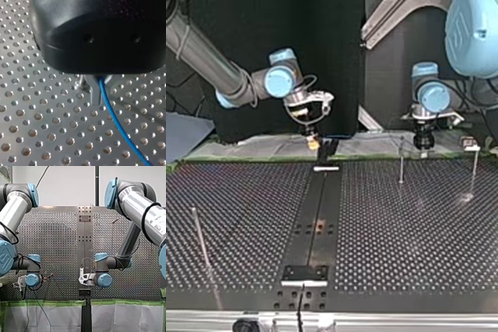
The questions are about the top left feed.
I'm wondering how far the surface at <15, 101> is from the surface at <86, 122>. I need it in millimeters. 84 millimeters.
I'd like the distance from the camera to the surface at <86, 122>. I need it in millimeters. 236 millimeters.
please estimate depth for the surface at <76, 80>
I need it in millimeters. 270 millimeters.
